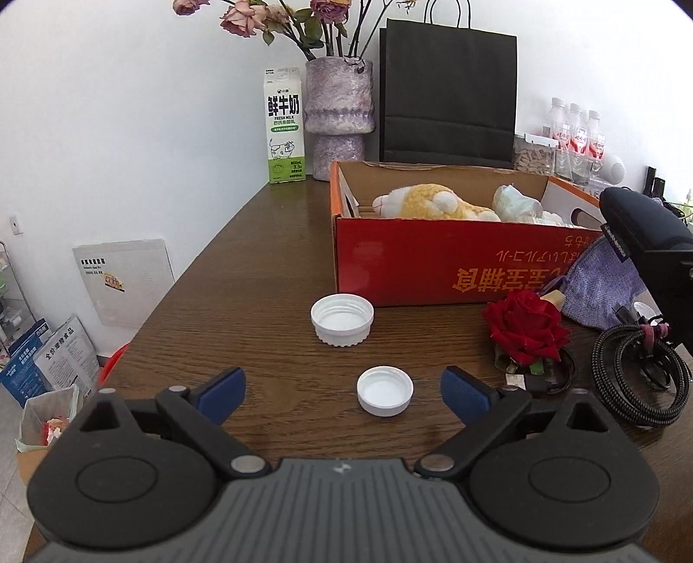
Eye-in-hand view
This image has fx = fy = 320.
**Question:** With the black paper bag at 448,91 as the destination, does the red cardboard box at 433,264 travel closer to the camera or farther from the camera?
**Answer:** farther

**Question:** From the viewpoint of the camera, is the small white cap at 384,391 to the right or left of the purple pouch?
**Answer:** left

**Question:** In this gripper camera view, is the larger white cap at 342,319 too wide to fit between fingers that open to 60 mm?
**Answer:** no

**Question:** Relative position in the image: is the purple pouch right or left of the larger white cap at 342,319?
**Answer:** right

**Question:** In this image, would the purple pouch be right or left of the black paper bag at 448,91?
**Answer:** right

